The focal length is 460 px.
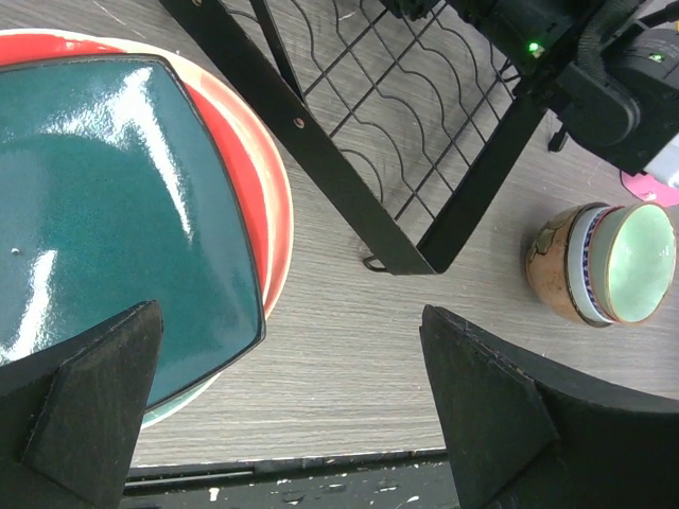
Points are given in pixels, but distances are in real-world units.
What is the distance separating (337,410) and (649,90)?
0.307 metres

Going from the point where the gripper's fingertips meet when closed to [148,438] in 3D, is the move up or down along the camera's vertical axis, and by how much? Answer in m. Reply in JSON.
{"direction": "down", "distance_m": 0.104}

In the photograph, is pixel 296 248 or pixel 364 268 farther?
pixel 364 268

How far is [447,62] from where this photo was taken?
0.468m

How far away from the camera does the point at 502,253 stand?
508 millimetres

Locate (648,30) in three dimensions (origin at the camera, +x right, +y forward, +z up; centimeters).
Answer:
(19.2, 30.3, 14.1)

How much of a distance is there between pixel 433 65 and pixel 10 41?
36.4cm

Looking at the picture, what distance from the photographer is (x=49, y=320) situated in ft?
0.711

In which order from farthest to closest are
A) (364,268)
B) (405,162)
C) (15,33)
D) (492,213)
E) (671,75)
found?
(492,213)
(405,162)
(364,268)
(671,75)
(15,33)

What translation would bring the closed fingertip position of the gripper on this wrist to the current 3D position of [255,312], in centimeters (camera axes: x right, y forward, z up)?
(-3.1, 10.9, -1.4)

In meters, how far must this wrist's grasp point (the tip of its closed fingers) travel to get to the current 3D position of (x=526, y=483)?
0.084

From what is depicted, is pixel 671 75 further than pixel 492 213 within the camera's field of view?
No

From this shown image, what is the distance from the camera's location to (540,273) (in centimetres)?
48.9

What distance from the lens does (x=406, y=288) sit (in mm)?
429

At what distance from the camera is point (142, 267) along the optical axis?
0.774 feet

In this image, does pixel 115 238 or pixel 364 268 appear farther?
pixel 364 268

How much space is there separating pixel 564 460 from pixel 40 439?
86mm

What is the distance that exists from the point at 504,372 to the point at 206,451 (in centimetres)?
28.3

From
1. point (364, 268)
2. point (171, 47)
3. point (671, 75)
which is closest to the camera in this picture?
point (671, 75)

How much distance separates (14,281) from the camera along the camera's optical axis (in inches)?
8.25

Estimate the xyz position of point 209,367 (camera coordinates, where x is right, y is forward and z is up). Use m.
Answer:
(-0.072, 0.246, -0.062)

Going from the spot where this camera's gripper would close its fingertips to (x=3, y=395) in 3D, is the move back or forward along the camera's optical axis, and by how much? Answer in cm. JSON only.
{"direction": "back", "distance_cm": 8.1}

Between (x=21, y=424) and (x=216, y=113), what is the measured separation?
8.45 inches

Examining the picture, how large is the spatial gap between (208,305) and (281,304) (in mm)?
111

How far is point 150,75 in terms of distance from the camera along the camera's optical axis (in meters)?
0.231

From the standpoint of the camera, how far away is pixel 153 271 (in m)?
0.238

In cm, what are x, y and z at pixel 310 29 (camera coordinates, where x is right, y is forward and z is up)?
(-2.3, 35.2, 17.4)
